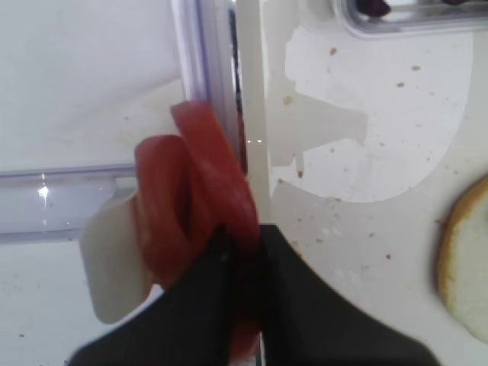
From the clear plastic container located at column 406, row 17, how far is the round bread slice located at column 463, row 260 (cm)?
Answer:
10 cm.
